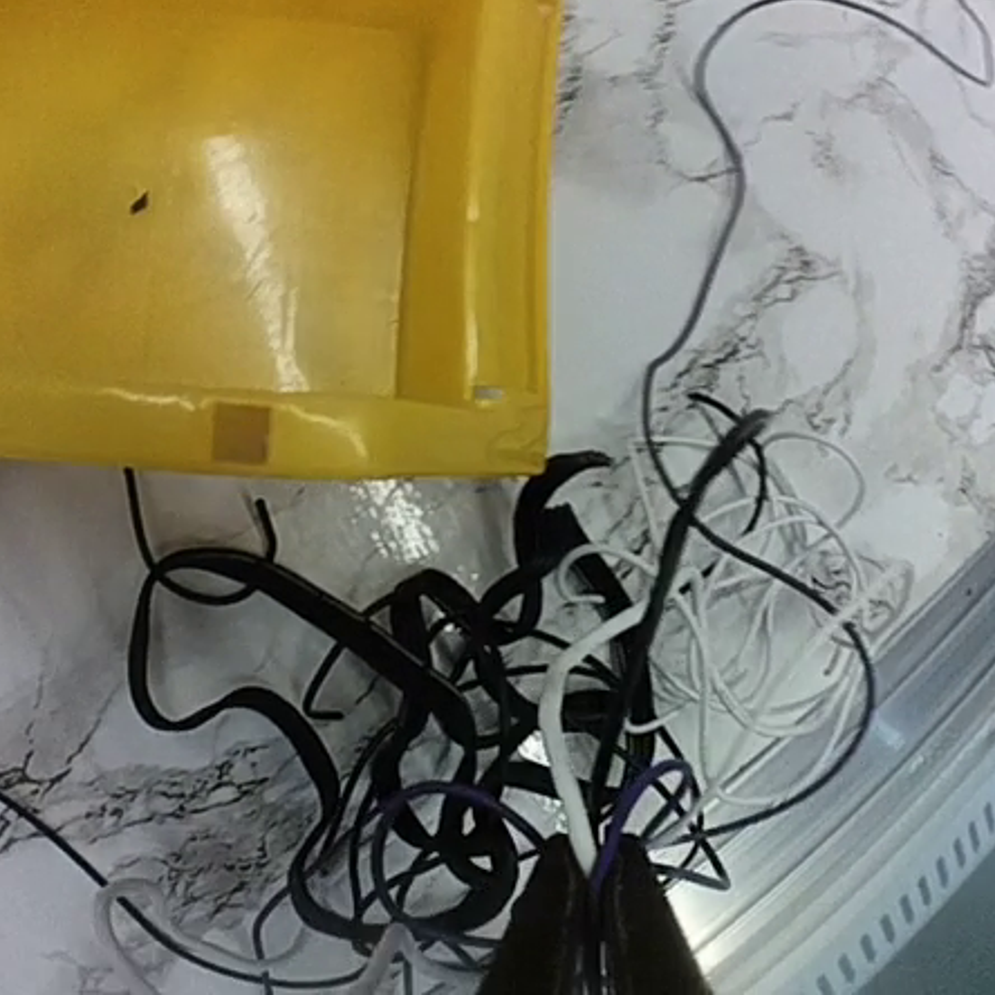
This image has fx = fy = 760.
How far does the TCP still need to travel forward to reach the level of the yellow plastic bin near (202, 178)? (Unit: m) Roughly is fine. Reply in plain English.
=> I'd say 0.09 m.
For alignment with the yellow plastic bin, is a left correction of the hand required?
=> Yes.
